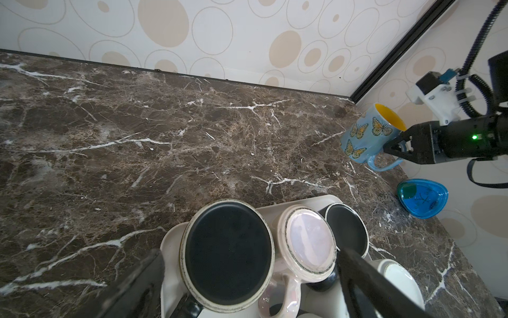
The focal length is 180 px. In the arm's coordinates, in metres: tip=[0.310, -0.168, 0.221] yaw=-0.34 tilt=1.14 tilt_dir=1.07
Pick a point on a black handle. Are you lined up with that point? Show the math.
Black handle: pixel (189, 308)
Going straight down, the gripper lands at: (216, 281)
Offset right in the image: about -0.020 m
Offset up in the image: about -0.019 m
Image right, in the arm's axes = (cos(yaw), sin(yaw)) = (cos(-0.34), sin(-0.34)) = (0.943, -0.333)
Image up, in the arm's axes = (-sin(yaw), cos(yaw)) = (0.333, 0.943)
Move = offset right * image right + offset up * image up = -0.020 * (0.943, -0.333) + (-0.019) * (0.333, 0.943) = (-0.025, -0.011) m
New position = tip + move = (0.310, -0.168) + (-0.025, -0.011) = (0.285, -0.179) m
Length of the move = sqrt((-0.025)^2 + (-0.011)^2) = 0.027 m
Lined up (within 0.02 m)? 0.027 >= 0.02, so no
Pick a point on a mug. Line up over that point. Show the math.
Mug: pixel (380, 125)
Going straight down, the gripper lands at: (216, 281)
Offset right in the image: about 0.300 m
Offset up in the image: about 0.255 m
Image right, in the arm's axes = (cos(yaw), sin(yaw)) = (cos(-0.34), sin(-0.34)) = (0.943, -0.333)
Image up, in the arm's axes = (-sin(yaw), cos(yaw)) = (0.333, 0.943)
Move = offset right * image right + offset up * image up = 0.300 * (0.943, -0.333) + 0.255 * (0.333, 0.943) = (0.368, 0.141) m
New position = tip + move = (0.310, -0.168) + (0.368, 0.141) = (0.678, -0.027) m
Length of the move = sqrt(0.368^2 + 0.141^2) = 0.394 m
Lined up before the move (within 0.02 m)? 0.394 >= 0.02, so no
